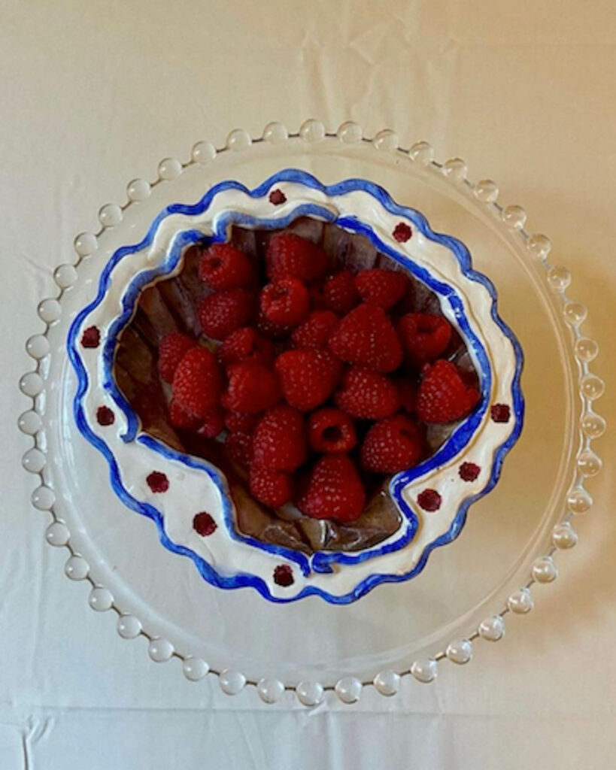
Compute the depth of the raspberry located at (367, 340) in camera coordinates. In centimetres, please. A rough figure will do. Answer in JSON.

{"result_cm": 41}

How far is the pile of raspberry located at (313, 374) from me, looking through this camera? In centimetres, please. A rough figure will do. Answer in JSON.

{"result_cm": 42}

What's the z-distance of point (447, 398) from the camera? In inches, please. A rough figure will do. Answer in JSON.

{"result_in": 16}

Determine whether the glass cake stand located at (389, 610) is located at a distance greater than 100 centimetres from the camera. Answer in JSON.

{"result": false}

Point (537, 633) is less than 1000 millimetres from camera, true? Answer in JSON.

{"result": true}

